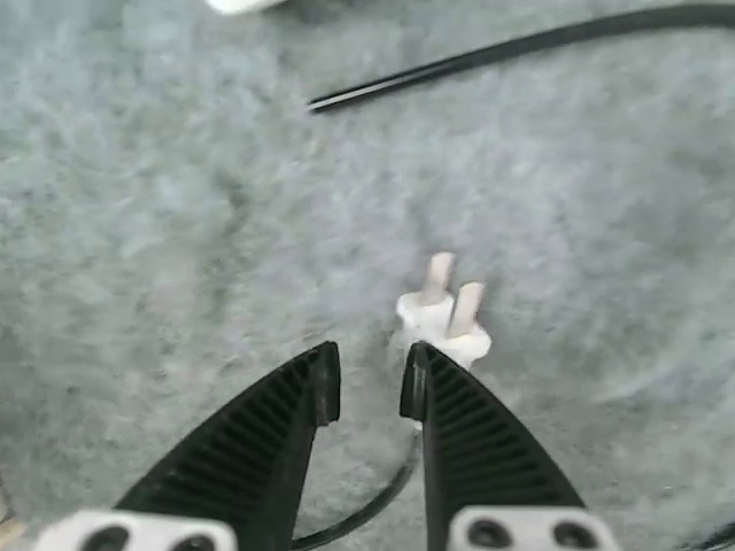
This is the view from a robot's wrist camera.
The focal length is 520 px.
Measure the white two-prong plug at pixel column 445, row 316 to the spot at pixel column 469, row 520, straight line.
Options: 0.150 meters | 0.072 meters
0.072 meters
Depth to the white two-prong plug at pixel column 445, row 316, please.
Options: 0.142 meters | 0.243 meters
0.142 meters
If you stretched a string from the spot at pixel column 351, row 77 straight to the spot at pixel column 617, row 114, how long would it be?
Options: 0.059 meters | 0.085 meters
0.059 meters
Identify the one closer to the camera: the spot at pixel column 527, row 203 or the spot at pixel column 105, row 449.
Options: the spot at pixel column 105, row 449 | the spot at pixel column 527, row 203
the spot at pixel column 527, row 203
